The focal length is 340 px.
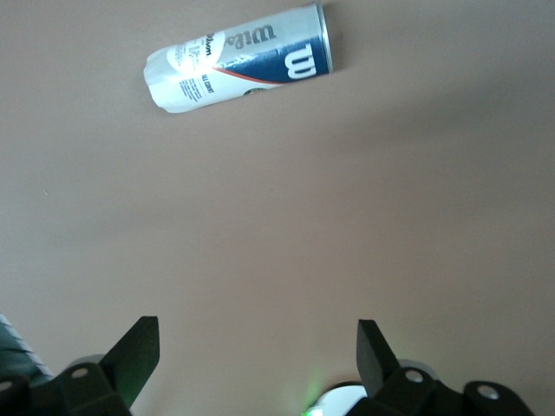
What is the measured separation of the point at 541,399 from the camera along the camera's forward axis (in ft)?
2.051

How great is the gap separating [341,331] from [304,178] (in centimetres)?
29.7

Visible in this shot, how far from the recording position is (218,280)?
57.4 cm

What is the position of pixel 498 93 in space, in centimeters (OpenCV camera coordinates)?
(26.7, -14.5, 40.7)

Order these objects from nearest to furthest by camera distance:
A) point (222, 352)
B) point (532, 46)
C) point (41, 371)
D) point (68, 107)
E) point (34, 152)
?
point (532, 46), point (68, 107), point (34, 152), point (222, 352), point (41, 371)

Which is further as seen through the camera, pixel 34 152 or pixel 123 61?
pixel 34 152

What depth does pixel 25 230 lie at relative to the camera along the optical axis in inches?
22.26

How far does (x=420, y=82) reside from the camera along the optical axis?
1.346 feet

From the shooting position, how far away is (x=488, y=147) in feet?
1.435

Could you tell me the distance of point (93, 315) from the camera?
640mm

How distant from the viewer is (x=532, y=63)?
0.390 metres

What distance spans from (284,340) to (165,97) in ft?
1.509

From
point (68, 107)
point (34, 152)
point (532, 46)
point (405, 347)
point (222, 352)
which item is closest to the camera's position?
point (532, 46)

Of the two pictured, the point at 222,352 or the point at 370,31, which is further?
the point at 222,352

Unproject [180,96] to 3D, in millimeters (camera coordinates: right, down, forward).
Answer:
(-117, -135, 394)

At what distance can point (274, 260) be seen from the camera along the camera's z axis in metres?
0.545

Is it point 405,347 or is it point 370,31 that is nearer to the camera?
point 370,31

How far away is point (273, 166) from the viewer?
0.475 metres

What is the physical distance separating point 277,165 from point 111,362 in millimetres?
387

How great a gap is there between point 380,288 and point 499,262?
181 mm

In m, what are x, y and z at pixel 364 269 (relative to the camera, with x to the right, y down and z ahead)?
(0.135, 0.092, 0.537)

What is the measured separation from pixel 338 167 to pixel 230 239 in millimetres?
204

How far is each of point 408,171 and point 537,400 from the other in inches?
21.27
